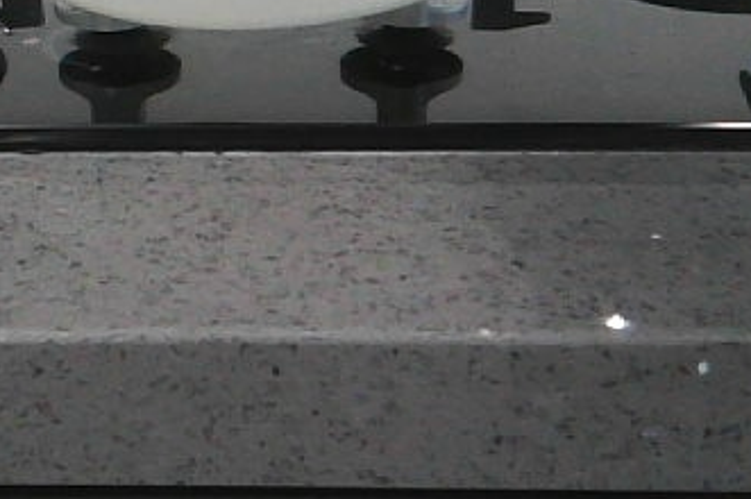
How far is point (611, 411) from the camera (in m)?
0.24
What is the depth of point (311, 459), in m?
0.24
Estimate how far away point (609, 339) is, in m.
0.23
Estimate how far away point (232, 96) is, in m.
0.86
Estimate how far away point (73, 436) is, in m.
0.24
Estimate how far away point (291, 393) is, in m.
0.24
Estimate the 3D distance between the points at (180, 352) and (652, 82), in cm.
31.9
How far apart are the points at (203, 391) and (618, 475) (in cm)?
9.2
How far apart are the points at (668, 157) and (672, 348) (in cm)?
9.1
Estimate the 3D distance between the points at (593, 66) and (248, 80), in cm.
39.3
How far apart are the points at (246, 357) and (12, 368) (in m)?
0.05
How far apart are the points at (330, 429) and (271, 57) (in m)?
0.62
